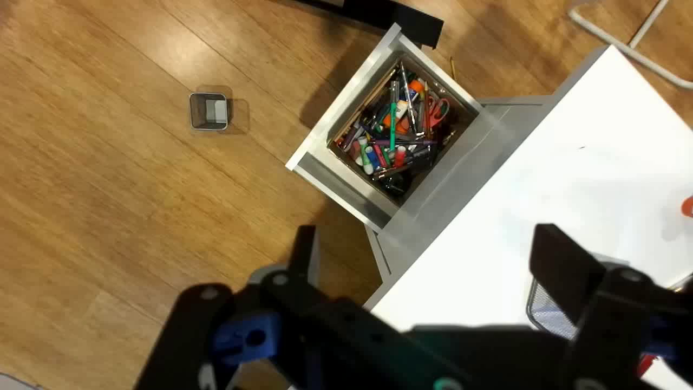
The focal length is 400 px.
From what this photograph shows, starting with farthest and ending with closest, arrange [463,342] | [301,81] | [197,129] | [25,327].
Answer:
1. [25,327]
2. [301,81]
3. [197,129]
4. [463,342]

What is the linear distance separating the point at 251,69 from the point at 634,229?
102.1 centimetres

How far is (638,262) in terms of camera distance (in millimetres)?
540

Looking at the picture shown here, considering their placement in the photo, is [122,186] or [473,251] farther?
[122,186]

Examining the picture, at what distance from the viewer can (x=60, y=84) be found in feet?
3.74

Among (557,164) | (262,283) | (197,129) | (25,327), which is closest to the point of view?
(262,283)

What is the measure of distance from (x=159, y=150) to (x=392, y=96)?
0.78m

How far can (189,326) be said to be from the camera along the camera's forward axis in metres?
0.10

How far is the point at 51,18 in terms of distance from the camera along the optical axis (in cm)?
109.9

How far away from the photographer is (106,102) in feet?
3.82

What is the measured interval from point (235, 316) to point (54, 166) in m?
1.38

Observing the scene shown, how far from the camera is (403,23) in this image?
1.05 meters

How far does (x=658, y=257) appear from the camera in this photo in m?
0.54

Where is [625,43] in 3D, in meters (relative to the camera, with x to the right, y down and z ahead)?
(0.828, -0.460, 1.190)

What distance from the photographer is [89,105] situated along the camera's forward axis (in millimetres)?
1161

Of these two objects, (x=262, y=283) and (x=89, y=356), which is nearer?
(x=262, y=283)

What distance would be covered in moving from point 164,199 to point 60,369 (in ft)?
2.32

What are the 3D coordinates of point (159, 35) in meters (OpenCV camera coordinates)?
(-0.538, -0.463, 1.135)

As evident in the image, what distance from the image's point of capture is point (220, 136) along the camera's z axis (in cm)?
120.8

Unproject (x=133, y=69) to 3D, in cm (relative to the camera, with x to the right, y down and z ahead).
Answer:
(-61.9, -37.0, 115.0)

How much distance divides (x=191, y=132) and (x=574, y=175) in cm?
104.3

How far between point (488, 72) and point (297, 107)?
584 millimetres

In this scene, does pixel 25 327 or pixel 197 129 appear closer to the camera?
pixel 197 129
